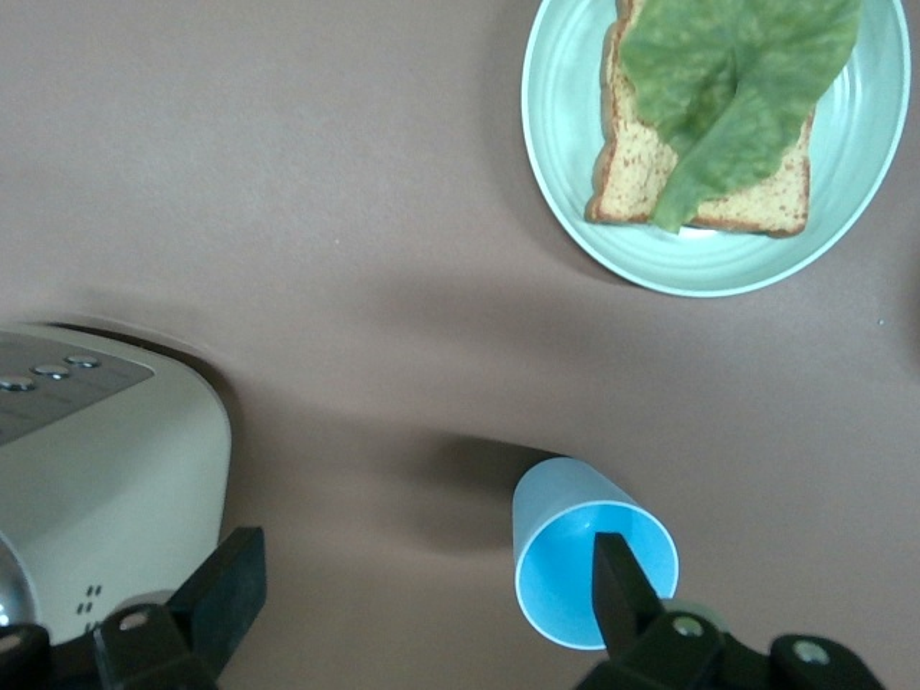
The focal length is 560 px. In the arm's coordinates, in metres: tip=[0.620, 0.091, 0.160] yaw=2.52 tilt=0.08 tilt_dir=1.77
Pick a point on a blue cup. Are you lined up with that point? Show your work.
Blue cup: at (567, 555)
Where the gripper would land: (430, 418)
Gap right in the image ≈ 0.079 m
Gap up in the image ≈ -0.084 m
Image right, in the arm's axes = (cos(yaw), sin(yaw)) = (cos(2.52), sin(2.52)) = (-0.813, 0.582)
Image up, in the arm's axes = (-sin(yaw), cos(yaw)) = (-0.582, -0.813)
Move = gap right · image right + gap up · image up = 0.079 · (-0.813, 0.582) + (-0.084) · (-0.582, -0.813) = (-0.015, 0.114) m
New position = tip + move = (0.620, 0.091) + (-0.015, 0.114) = (0.605, 0.205) m
Length of the move = √((-0.015)² + 0.114²) = 0.115 m
Lined up (within 0.02 m)? 0.115 ≥ 0.02, so no
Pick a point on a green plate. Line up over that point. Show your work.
Green plate: at (575, 216)
Where the gripper would land: (430, 418)
Gap right in the image ≈ 0.079 m
Gap up in the image ≈ 0.112 m
Image right, in the arm's axes = (cos(yaw), sin(yaw)) = (cos(2.52), sin(2.52)) = (-0.813, 0.582)
Image up, in the arm's axes = (-sin(yaw), cos(yaw)) = (-0.582, -0.813)
Move = gap right · image right + gap up · image up = 0.079 · (-0.813, 0.582) + 0.112 · (-0.582, -0.813) = (-0.129, -0.045) m
New position = tip + move = (0.620, 0.091) + (-0.129, -0.045) = (0.491, 0.046) m
Length of the move = √((-0.129)² + (-0.045)²) = 0.137 m
Lined up already (within 0.02 m)? 0.137 ≥ 0.02, so no
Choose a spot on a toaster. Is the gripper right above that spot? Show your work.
Toaster: at (102, 475)
Where the gripper would land: (430, 418)
Gap right in the image ≈ -0.113 m
Gap up in the image ≈ 0.017 m (measured in the arm's xy plane; from this camera angle, the point appears below the landing spot)
Image right, in the arm's axes = (cos(yaw), sin(yaw)) = (cos(2.52), sin(2.52)) = (-0.813, 0.582)
Image up, in the arm's axes = (-sin(yaw), cos(yaw)) = (-0.582, -0.813)
Move = gap right · image right + gap up · image up = -0.113 · (-0.813, 0.582) + 0.017 · (-0.582, -0.813) = (0.082, -0.080) m
New position = tip + move = (0.620, 0.091) + (0.082, -0.080) = (0.702, 0.011) m
Length of the move = √(0.082² + (-0.080)²) = 0.115 m
Lined up (within 0.02 m)? 0.115 ≥ 0.02, so no
